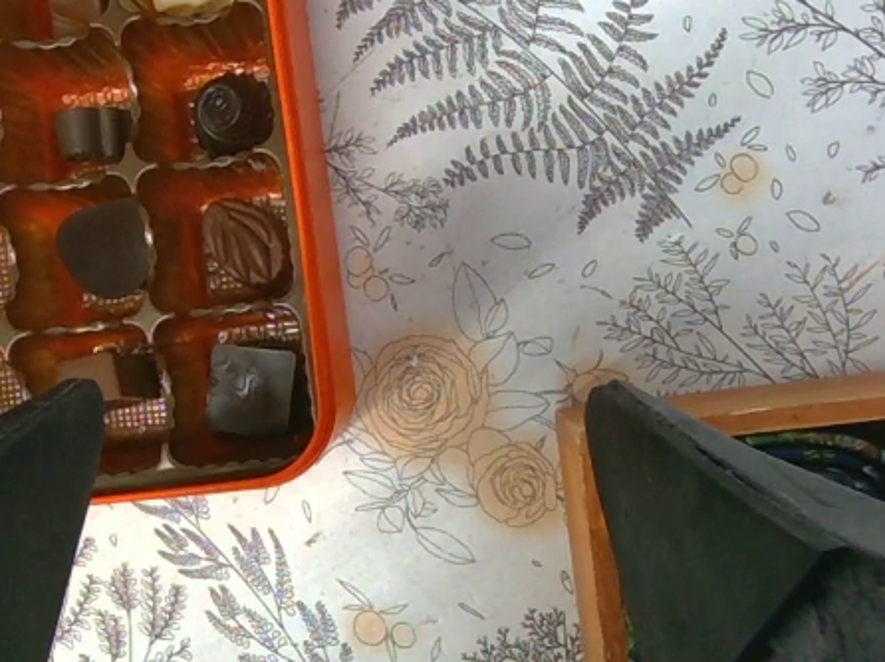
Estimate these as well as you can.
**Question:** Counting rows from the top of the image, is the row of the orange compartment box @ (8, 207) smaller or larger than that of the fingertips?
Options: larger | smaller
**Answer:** smaller

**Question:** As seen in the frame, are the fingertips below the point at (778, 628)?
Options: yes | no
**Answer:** no

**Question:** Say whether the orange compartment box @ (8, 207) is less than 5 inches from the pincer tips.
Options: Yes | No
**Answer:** No

